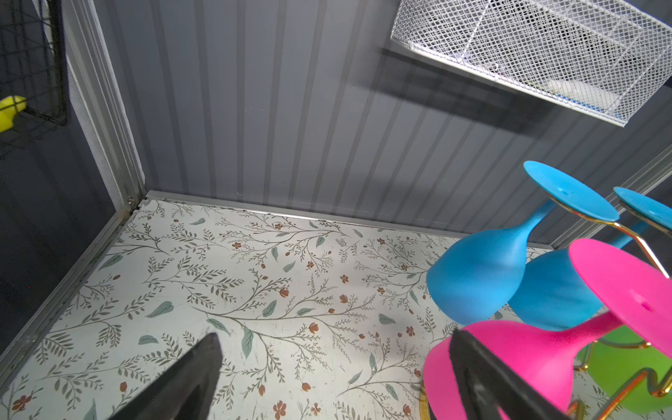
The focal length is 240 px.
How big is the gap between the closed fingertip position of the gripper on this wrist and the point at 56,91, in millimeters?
234

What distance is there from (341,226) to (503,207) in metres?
0.462

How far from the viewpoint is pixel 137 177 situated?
1.554 ft

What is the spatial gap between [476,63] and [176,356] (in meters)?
0.521

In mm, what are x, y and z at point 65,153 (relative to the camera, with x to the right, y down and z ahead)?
(-404, -79, 350)

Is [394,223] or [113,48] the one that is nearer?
[113,48]

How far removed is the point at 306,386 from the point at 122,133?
19.61 inches

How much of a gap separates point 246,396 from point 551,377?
1.007ft

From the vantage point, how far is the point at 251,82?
1.310 ft

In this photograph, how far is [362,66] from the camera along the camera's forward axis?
399 mm

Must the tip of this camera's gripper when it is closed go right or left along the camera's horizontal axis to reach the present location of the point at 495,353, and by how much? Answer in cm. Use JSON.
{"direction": "right", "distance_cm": 11.4}

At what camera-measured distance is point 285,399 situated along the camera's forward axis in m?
0.297

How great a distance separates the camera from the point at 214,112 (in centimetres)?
42.5

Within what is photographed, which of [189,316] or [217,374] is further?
[189,316]

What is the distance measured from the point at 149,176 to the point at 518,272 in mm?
642

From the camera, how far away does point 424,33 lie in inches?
10.68

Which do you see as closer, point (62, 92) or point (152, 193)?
point (62, 92)

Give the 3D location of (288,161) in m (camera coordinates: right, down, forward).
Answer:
(-0.101, -0.096, 0.500)

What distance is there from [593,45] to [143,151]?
0.780 meters

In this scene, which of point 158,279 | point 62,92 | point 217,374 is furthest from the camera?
point 158,279

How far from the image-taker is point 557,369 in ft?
0.494

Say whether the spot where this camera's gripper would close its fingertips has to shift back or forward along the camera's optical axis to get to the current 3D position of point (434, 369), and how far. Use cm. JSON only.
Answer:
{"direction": "forward", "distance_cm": 9.6}

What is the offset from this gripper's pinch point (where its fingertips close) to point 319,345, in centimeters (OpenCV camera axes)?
(-2.5, 14.1, 25.9)

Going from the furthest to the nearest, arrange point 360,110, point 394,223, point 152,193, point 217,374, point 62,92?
1. point 394,223
2. point 152,193
3. point 360,110
4. point 62,92
5. point 217,374

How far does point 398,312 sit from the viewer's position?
42.8cm

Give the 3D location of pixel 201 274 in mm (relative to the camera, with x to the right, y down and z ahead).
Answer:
(-220, 98, 383)

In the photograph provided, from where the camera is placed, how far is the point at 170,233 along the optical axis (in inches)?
16.52
